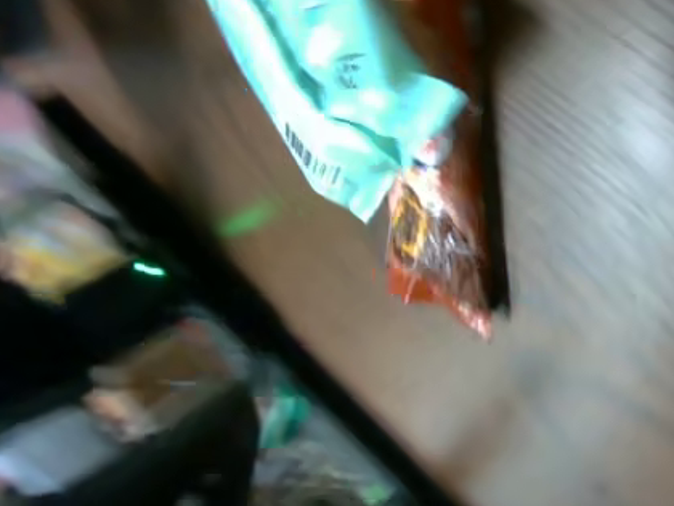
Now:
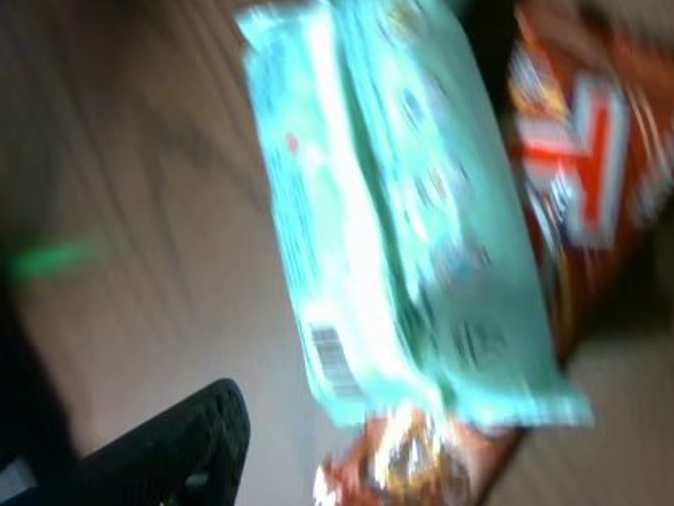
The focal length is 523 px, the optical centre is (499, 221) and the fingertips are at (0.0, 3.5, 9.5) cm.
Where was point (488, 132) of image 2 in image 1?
out of view
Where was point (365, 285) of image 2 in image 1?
[271, 75]
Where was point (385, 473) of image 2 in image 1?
[406, 244]
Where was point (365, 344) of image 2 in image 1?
[300, 126]
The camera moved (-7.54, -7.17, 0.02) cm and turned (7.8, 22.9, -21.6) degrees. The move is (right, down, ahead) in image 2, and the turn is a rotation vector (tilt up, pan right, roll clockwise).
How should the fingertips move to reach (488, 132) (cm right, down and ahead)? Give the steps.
In image 1: out of view, so can't triangulate
Depth: about 11.3 cm
Right of the camera = (x - centre x) * depth / focal length = (488 - 499) * 11.3 / 523 = -0.2 cm
Down from the camera = (y - centre y) * depth / focal length = (132 - 221) * 11.3 / 523 = -1.9 cm
Offset = (right, down, depth) - fingertips = (-0.2, -1.9, 11.3) - (0.0, 3.5, 9.5) = (-0.2, -5.4, 1.8) cm
Would the fingertips close on that exact spot? no
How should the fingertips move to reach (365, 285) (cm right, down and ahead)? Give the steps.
In image 1: (271, 75)
Lens distortion: small
With the camera's turn undone = (271, 75) rotated by (-7.8, -22.9, 21.6) degrees = (61, -16)
Shift in x = 61 - 365 = -304 px
Pixels from centre = 61 - 499 = -438 px
Depth = (focal length * move right - pixels from centre * move ahead) / shift = (523 * (-7.54) - (-438) * 0.02) / (-304) = (-3943.42 - (-8.76)) / (-304) = -3934.66 / (-304) = 12.9 cm
Right of the camera = (x - centre x) * depth / focal length = (365 - 499) * 12.9 / 523 = -3.3 cm
Down from the camera = (y - centre y) * depth / focal length = (285 - 221) * 12.9 / 523 = 1.6 cm
Offset = (right, down, depth) - fingertips = (-3.3, 1.6, 12.9) - (0.0, 3.5, 9.5) = (-3.3, -1.9, 3.4) cm
Would the fingertips close on that exact spot? no
